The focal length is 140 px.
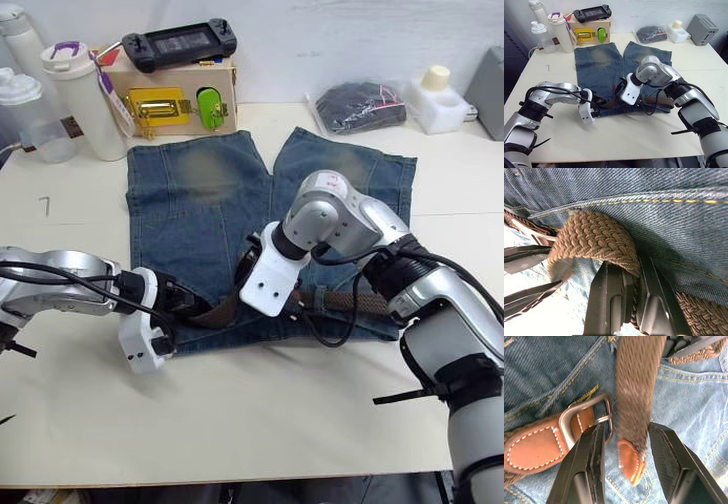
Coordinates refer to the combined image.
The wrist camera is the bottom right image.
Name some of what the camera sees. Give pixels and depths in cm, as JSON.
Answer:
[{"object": "buckle", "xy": [588, 418], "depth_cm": 9.6}]

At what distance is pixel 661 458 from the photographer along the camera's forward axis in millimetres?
76

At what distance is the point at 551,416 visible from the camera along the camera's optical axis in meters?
0.084

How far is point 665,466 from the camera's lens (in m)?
0.071

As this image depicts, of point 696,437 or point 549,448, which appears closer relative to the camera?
point 549,448

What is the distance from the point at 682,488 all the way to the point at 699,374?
15.0 cm

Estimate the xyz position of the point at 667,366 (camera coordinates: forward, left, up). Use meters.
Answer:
(0.133, -0.051, 0.050)

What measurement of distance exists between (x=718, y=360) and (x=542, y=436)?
21.6cm

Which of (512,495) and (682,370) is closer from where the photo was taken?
(512,495)

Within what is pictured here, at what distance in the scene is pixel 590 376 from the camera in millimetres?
97

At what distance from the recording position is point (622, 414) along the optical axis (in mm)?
106

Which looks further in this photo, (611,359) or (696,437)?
(696,437)

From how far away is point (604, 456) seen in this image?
0.078 metres

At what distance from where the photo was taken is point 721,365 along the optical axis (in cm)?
18.0

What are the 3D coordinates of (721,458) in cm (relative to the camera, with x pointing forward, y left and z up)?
(25.9, -20.2, -7.5)

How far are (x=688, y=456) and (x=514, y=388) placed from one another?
95 millimetres

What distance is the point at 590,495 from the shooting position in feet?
0.201
